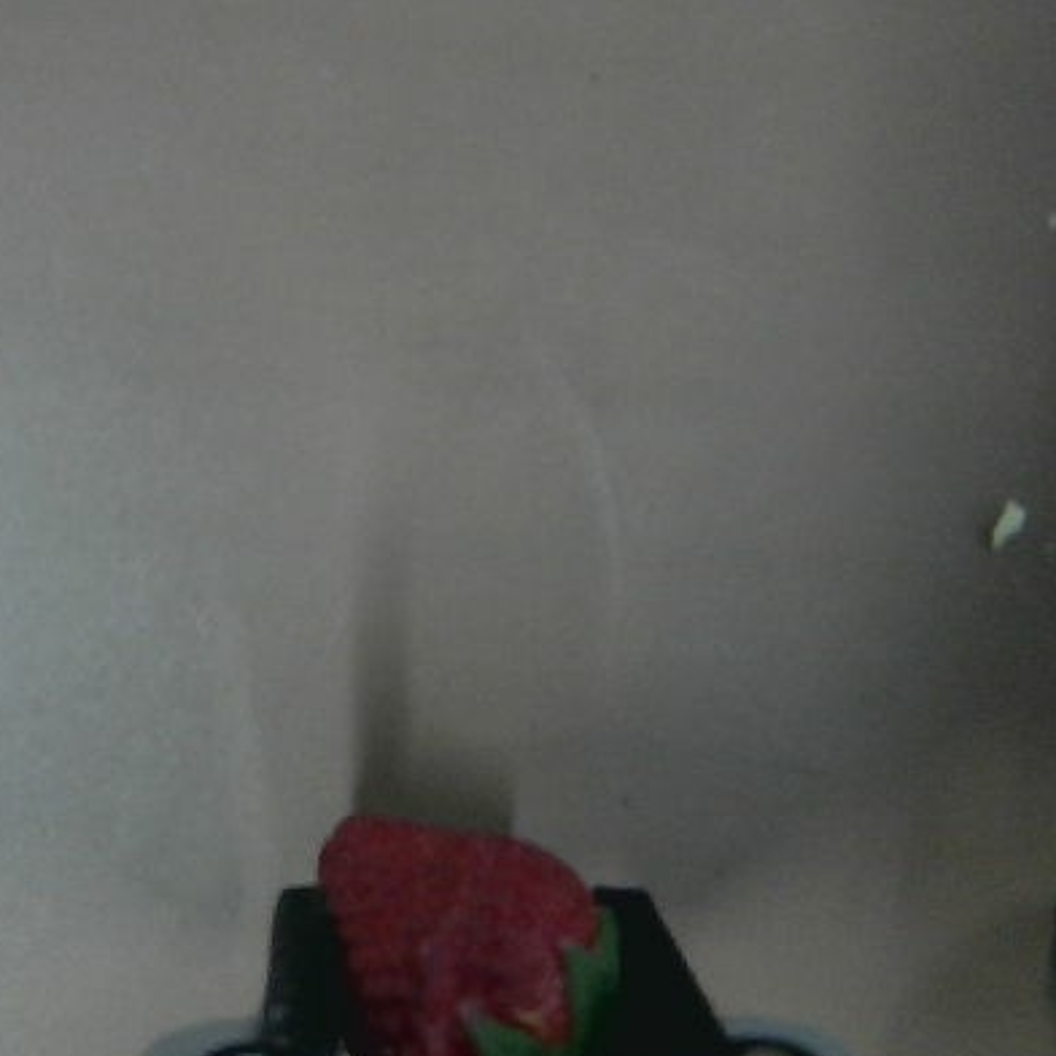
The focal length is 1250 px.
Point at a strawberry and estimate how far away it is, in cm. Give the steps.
Location: (480, 946)
Edges: (346, 971), (609, 1013)
Apparent span = sqrt((609 - 346)^2 + (1013 - 971)^2) = 266 px
Actual span ≈ 2.8 cm
Distance = focal length * actual span / apparent span = 1250 * 2.8 / 266 = 13.2 cm
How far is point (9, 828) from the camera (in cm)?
16.4
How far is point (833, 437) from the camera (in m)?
0.157
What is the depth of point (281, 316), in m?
0.151
